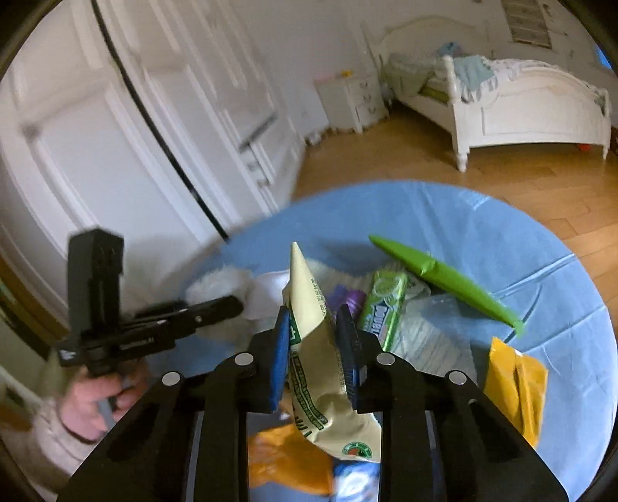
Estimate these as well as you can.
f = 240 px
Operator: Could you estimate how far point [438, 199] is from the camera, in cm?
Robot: 26.5
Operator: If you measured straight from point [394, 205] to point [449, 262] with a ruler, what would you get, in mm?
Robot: 112
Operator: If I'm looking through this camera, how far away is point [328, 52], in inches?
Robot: 75.4
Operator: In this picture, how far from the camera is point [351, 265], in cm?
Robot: 25.8
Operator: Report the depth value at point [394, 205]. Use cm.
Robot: 29.0
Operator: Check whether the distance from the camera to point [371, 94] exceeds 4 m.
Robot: no
